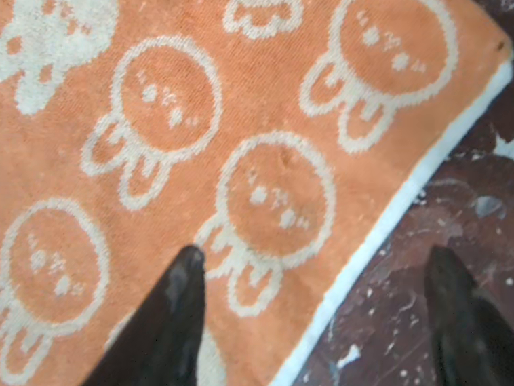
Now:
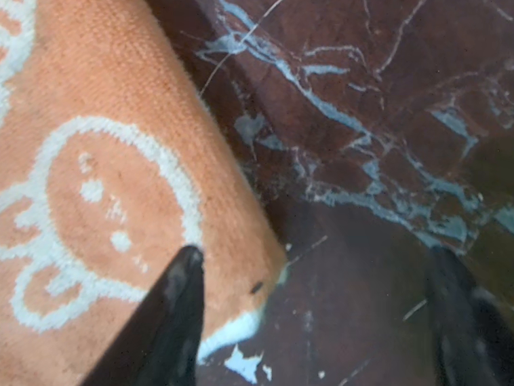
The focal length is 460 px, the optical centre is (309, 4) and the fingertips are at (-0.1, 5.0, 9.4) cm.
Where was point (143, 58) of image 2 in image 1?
out of view
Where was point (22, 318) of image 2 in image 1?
[350, 148]
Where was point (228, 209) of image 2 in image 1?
[463, 4]
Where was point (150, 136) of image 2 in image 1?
out of view
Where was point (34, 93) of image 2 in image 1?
out of view
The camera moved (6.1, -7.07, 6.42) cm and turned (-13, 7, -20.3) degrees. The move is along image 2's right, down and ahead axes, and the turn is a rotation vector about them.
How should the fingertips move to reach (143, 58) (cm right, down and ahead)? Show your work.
Match in image 1: out of view, so can't triangulate
Estimated depth ≈ 11.4 cm
Right of the camera = (x − centre x) × depth ÷ focal length = (143 − 309) × 11.4 ÷ 460 = -4.1 cm
Down from the camera = (y − centre y) × depth ÷ focal length = (58 − 4) × 11.4 ÷ 460 = 1.3 cm
From the fingertips = (right, down, depth) − fingertips = (-4.1, 1.3, 11.4) − (-0.1, 5.0, 9.4) = (-4.0, -3.7, 2.0) cm
Would closing now pinch that exact spot? no
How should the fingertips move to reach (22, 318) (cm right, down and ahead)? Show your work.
Match in image 1: (350, 148)
Lens distortion: small
Corrected for the turn = (350, 148) rotated by (13, -7, 20.3) degrees = (262, 37)
Parallax in y = 37 − 318 = -281 px
Pixels from centre = 37 − 4 = 33 px
Depth = (focal length × move down − pixels from centre × move ahead) ÷ parallax = (460 × (-7.07) − 33 × 6.42) ÷ (-281) = (-3252.2 − 211.86) ÷ (-281) = -3464.06 ÷ (-281) = 12.3 cm
Right of the camera ≈ -7.7 cm
Down from the camera ≈ 7.9 cm
From the fingertips = (right, down, depth) − fingertips = (-7.7, 7.9, 12.3) − (-0.1, 5.0, 9.4) = (-7.6, 2.9, 2.9) cm
Would closing now pinch that exact spot? no
